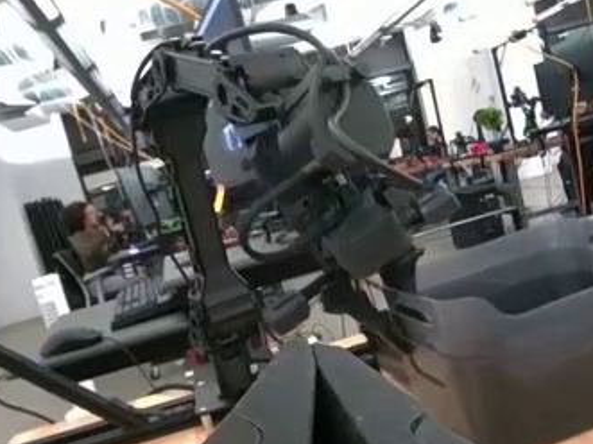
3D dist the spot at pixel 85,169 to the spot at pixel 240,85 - 446.1 centimetres
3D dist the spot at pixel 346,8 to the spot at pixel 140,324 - 413.7 centimetres
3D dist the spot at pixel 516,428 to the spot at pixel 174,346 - 64.8 centimetres
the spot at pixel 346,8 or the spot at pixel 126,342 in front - the spot at pixel 126,342
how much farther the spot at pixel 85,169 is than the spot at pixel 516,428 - 416.2 centimetres
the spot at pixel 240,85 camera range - 45.8 centimetres
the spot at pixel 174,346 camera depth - 96.0 centimetres
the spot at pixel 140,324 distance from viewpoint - 102.2 centimetres
